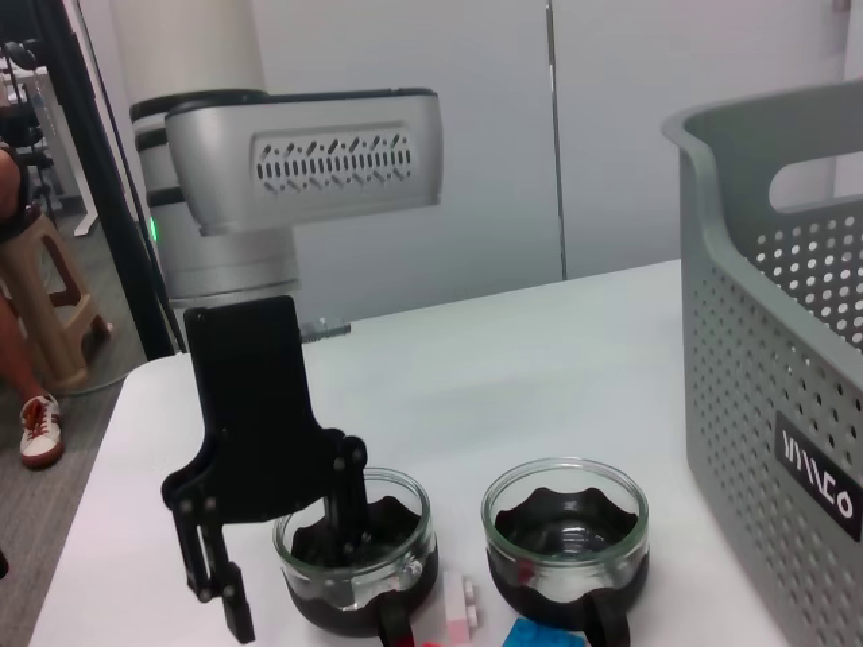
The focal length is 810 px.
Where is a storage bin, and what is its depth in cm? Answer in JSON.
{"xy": [769, 339], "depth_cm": 30.6}
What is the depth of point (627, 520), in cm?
37.8
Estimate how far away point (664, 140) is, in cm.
72.6
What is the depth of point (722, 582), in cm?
38.5
